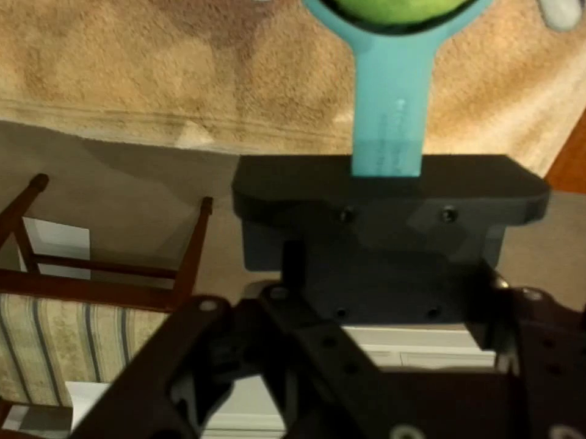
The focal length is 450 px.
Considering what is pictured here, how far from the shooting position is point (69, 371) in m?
1.059

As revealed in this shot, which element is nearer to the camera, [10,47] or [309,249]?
[309,249]

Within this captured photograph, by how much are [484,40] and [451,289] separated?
0.687ft

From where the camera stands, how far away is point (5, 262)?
4.137 ft

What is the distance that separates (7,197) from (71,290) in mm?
563

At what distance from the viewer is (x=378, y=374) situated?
8.6 cm

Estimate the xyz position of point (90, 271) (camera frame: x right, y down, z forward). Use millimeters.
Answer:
(-625, 161, 1379)

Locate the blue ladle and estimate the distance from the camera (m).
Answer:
(393, 85), 0.134 m

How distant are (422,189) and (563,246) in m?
1.539

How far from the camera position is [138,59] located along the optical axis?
0.294m

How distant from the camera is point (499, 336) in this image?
12.7 cm

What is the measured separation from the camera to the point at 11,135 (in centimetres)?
120.1

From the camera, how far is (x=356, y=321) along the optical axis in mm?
152

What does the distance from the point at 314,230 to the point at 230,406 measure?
1304 millimetres

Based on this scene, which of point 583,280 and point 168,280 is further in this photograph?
point 583,280

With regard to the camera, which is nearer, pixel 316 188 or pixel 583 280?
pixel 316 188

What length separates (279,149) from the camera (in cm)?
32.9

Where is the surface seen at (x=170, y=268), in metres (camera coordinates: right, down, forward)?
(-0.402, 0.161, 1.464)
